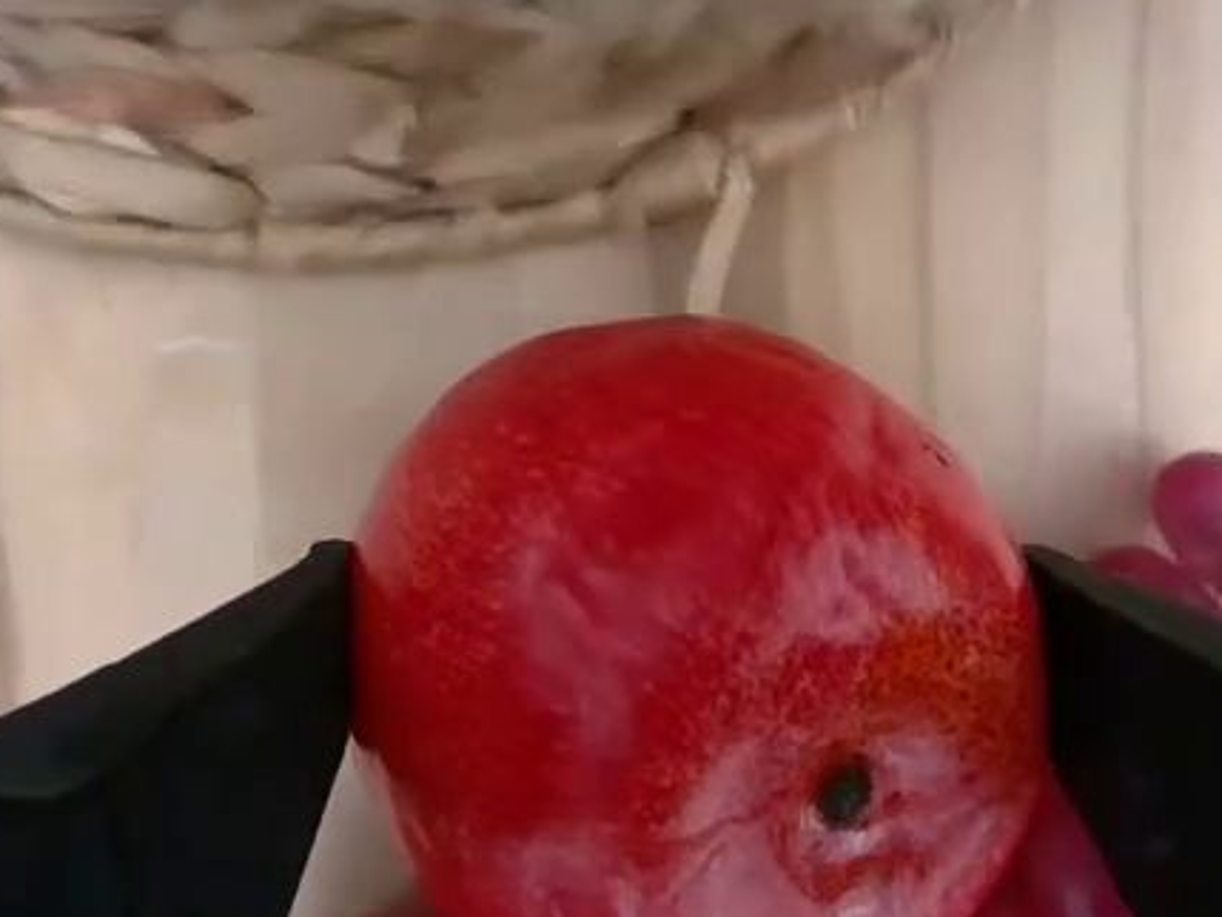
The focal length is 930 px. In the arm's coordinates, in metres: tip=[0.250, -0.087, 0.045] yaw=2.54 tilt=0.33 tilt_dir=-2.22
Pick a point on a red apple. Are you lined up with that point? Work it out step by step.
Red apple: at (687, 627)
Where the gripper would land: (698, 577)
Offset right in the picture ≈ -0.005 m
Offset up in the picture ≈ 0.002 m
Picture right, in the arm's axes = (cos(yaw), sin(yaw)) = (cos(2.54), sin(2.54)) = (-0.824, 0.566)
Picture up, in the arm's axes = (-sin(yaw), cos(yaw)) = (-0.566, -0.824)
Move = offset right * picture right + offset up * picture up = -0.005 * (-0.824, 0.566) + 0.002 * (-0.566, -0.824) = (0.003, -0.004) m
Target = tip + move = (0.250, -0.087) + (0.003, -0.004) = (0.253, -0.091) m
Length of the move = sqrt(0.003^2 + (-0.004)^2) = 0.005 m
Lined up (within 0.02 m)? 0.005 < 0.02, so yes
